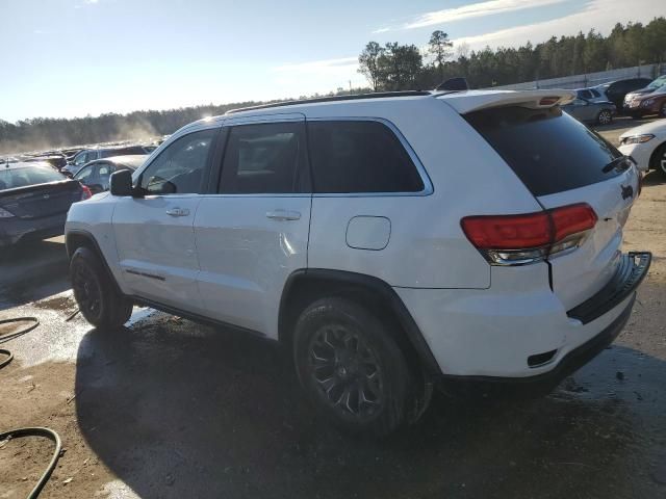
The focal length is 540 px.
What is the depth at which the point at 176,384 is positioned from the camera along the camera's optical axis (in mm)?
4066

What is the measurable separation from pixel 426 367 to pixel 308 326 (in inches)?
29.0

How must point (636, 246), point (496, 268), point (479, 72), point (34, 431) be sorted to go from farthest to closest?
point (479, 72), point (636, 246), point (34, 431), point (496, 268)

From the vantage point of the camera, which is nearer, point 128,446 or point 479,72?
point 128,446

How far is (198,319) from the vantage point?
13.5ft

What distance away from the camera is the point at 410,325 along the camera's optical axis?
2627 mm

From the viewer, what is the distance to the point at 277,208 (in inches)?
127

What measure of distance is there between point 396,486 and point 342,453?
410 mm

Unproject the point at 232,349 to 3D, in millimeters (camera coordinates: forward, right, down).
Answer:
(4609, -860, 860)

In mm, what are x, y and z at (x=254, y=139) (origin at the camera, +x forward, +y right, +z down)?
(3611, -527, -736)

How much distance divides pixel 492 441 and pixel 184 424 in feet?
6.24

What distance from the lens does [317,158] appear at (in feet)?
10.4

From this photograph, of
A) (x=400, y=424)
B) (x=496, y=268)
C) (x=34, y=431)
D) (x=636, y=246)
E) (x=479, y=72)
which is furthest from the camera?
(x=479, y=72)

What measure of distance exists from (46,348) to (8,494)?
95.9 inches

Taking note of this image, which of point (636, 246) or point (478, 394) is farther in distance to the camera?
point (636, 246)

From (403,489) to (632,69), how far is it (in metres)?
52.2

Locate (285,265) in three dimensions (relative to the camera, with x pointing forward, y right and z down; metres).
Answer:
(3.15, -0.28, 0.09)

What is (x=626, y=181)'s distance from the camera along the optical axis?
9.69 ft

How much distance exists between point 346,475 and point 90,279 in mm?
3542

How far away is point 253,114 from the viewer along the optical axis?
3674 mm

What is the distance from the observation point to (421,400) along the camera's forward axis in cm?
282

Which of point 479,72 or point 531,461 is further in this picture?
point 479,72

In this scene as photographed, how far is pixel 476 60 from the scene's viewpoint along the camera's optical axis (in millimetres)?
72812
